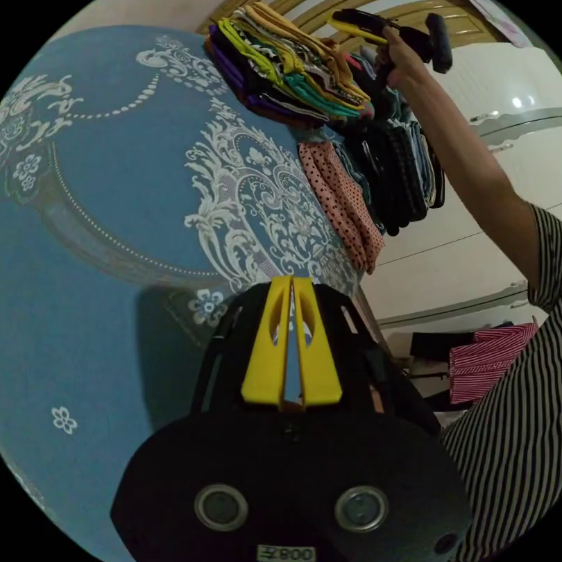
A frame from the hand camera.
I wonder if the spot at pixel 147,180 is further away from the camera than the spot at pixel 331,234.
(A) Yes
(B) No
B
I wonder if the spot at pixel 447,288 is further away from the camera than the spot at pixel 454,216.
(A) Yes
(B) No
A
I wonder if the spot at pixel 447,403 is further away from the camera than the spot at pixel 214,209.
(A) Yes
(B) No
A
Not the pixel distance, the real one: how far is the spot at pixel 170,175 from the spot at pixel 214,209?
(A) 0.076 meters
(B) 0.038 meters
A
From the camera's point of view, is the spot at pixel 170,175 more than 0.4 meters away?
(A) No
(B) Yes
A
